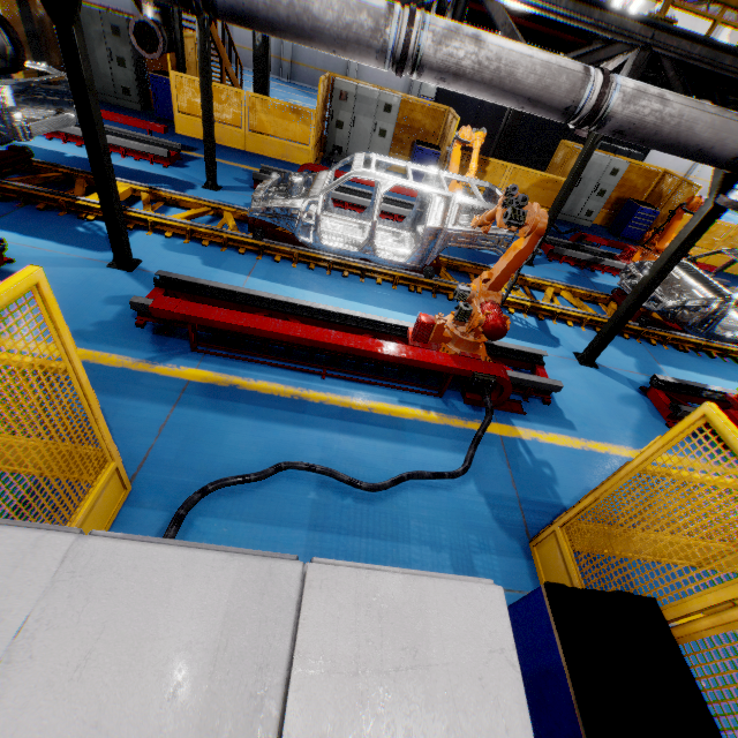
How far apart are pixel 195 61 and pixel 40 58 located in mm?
4023

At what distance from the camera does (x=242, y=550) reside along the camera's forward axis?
1210 mm

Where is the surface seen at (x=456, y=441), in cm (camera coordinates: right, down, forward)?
(110, 91, 467)

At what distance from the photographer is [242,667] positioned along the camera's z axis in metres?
0.99

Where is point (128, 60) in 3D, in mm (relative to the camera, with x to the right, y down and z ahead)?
(-7132, -9150, 10945)

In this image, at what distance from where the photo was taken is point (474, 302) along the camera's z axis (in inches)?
197

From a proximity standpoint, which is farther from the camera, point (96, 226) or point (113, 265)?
point (96, 226)

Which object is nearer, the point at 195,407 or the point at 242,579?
the point at 242,579

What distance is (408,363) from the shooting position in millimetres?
4746

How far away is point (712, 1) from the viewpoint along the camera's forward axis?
364 cm

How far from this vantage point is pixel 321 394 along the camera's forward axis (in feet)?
15.5

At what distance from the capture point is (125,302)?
5164 millimetres

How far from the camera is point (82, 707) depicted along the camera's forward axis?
87 cm

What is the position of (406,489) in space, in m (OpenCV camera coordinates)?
(0.41, 1.31, 4.01)

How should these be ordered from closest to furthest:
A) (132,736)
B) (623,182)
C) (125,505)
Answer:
(132,736) → (125,505) → (623,182)

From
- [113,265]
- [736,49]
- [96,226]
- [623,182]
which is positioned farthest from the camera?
[623,182]

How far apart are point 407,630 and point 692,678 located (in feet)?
7.30

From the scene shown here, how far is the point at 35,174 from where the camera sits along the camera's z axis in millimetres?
7254

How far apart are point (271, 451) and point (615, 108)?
5016 millimetres

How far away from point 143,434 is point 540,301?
7.23 meters

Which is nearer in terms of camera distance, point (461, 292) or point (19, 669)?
point (19, 669)

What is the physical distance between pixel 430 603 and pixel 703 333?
9269 millimetres

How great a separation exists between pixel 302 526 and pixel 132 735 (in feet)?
8.84
